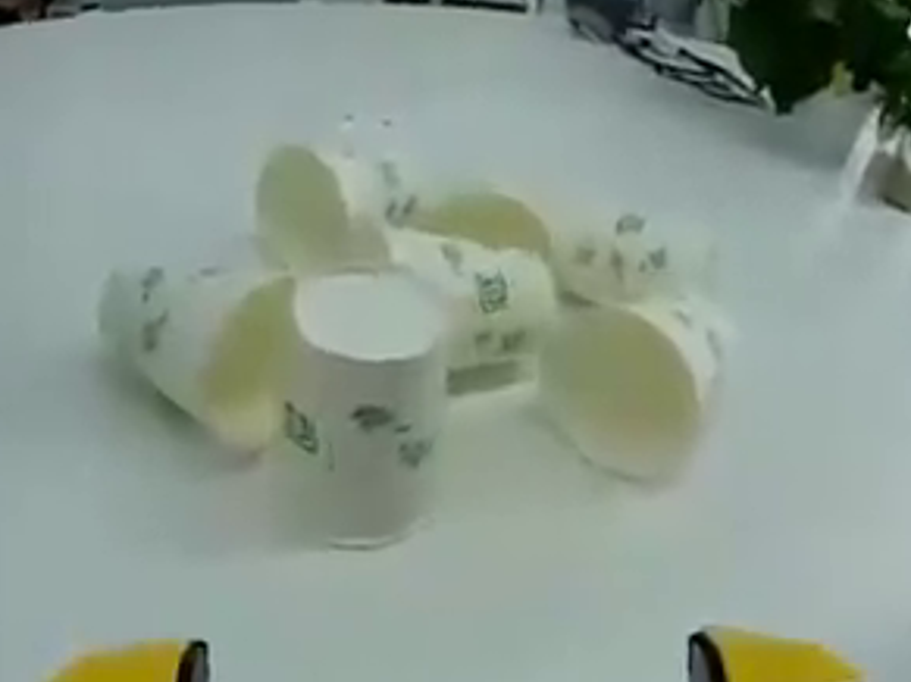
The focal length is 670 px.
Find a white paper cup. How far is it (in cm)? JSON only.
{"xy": [201, 336], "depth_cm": 23.3}
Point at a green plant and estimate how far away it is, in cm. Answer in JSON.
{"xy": [815, 26], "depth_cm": 61.7}
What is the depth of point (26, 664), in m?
0.17
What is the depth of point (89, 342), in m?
0.30
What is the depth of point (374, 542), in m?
0.24
